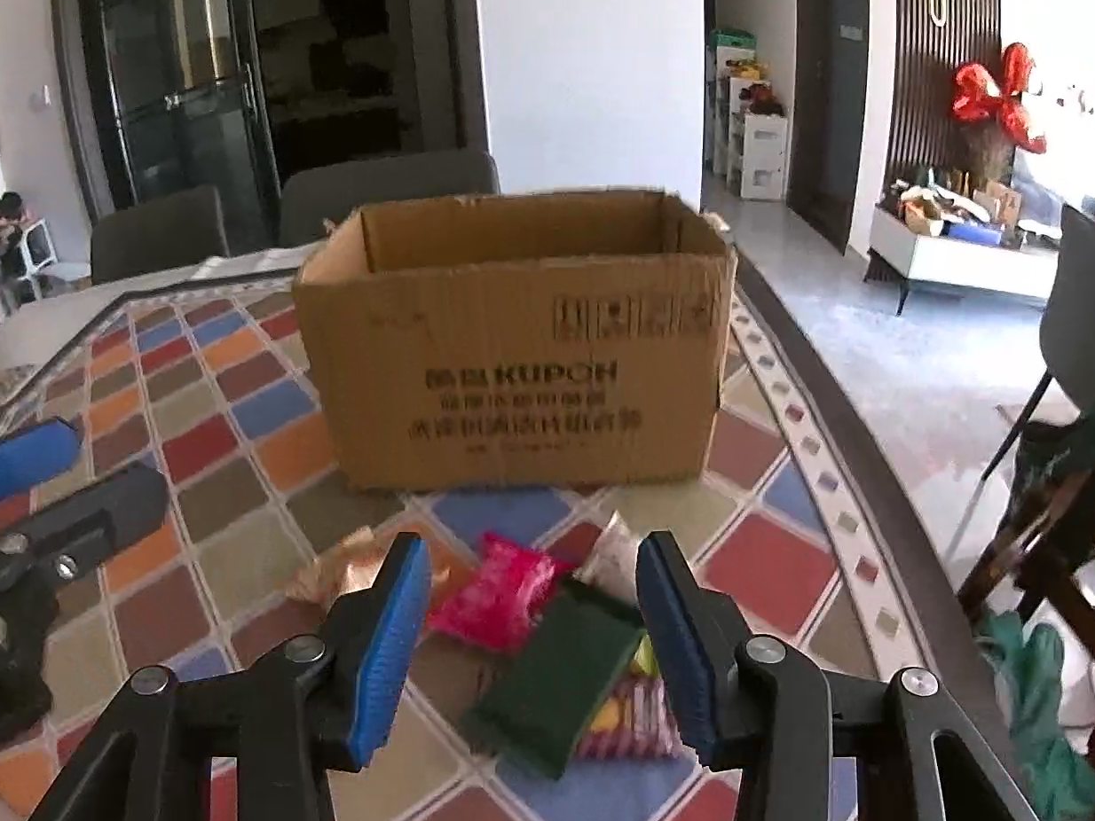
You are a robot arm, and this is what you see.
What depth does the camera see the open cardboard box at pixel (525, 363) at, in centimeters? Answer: 28 cm
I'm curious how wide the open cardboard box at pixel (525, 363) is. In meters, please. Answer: 0.23 m
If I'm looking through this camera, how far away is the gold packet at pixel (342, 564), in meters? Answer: 0.26 m
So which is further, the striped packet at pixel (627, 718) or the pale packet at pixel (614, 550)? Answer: The pale packet
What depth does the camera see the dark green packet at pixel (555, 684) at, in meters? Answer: 0.21 m
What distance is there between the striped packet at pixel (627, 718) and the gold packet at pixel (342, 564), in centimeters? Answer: 16 cm
